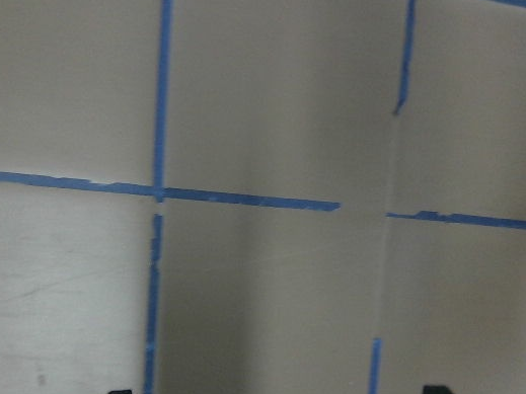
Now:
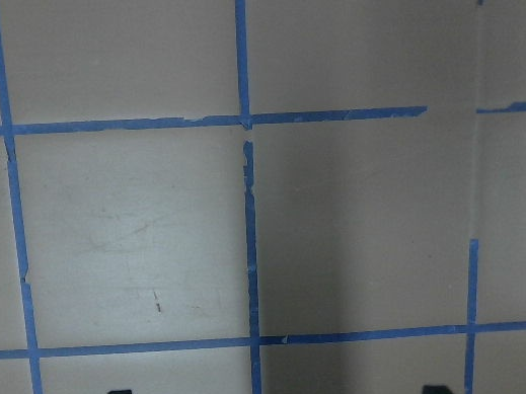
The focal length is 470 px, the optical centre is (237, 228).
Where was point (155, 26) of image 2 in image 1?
[73, 84]
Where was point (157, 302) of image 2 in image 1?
[40, 374]
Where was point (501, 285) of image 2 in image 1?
[400, 385]
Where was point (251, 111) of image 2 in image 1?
[165, 184]
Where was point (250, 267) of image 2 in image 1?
[148, 346]
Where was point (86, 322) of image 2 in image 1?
out of view
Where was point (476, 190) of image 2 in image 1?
[383, 289]
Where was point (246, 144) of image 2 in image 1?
[156, 216]
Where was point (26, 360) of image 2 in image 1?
out of view
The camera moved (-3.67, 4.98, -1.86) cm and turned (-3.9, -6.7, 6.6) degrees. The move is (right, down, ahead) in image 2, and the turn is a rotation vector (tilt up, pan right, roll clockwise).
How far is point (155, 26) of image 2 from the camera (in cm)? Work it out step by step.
Match in image 1: (73, 84)
Lens distortion: small
Corrected for the turn = (73, 84) rotated by (3.9, 6.7, -6.6) degrees = (113, 71)
Shift in y = 71 - 26 = 45 px
Pixels from centre = 71 - 228 = -157 px
Depth = (focal length * move down - pixels from centre * move ahead) / shift = (470 * 4.98 - (-157) * (-1.86)) / 45 = (2340.6 - 292.02) / 45 = 2048.58 / 45 = 45.5 cm
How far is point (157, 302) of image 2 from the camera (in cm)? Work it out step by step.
Match in image 1: (40, 374)
Lens distortion: small
Corrected for the turn = (40, 374) rotated by (3.9, 6.7, -6.6) degrees = (120, 352)
Shift in y = 352 - 302 = 50 px
Pixels from centre = 352 - 228 = 124 px
Depth = (focal length * move down - pixels from centre * move ahead) / shift = (470 * 4.98 - 124 * (-1.86)) / 50 = (2340.6 - (-230.64)) / 50 = 2571.24 / 50 = 51.4 cm
